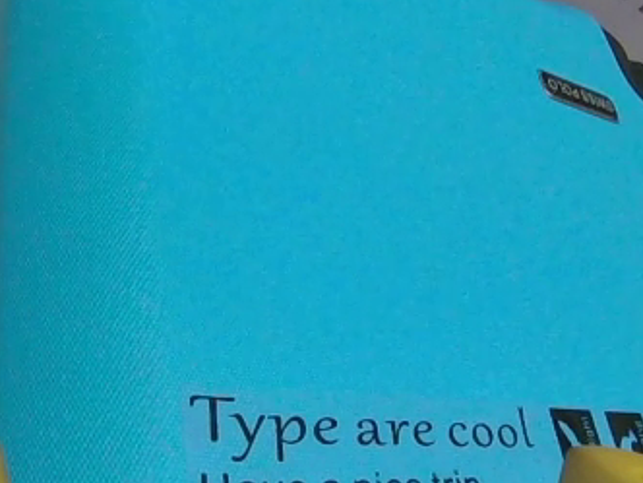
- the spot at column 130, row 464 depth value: 6 inches
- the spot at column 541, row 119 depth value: 12 inches
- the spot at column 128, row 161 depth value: 7 inches
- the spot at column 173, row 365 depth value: 7 inches
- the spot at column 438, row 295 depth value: 9 inches
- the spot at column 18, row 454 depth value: 6 inches
